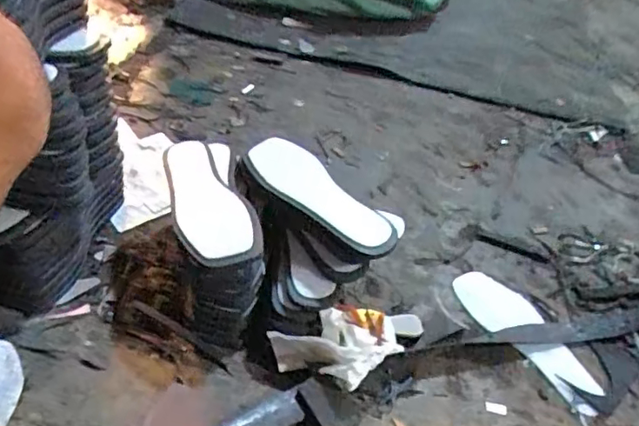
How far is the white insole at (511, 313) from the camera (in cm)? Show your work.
Edge pixels: (453, 280), (597, 413)
Actual size ≈ 27.4 cm
Apparent size = √((597 - 453)² + (413 - 280)²) = 196 px
Focal length ≈ 560 px
Distance from the camera = focal length · actual size / apparent size = 560 · 27.4 / 196 = 78.3 cm
